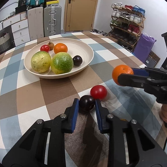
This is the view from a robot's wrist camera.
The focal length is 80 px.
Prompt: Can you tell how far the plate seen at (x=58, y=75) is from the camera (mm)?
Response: 140

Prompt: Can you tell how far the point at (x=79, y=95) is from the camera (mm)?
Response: 149

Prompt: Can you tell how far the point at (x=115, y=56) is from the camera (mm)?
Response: 262

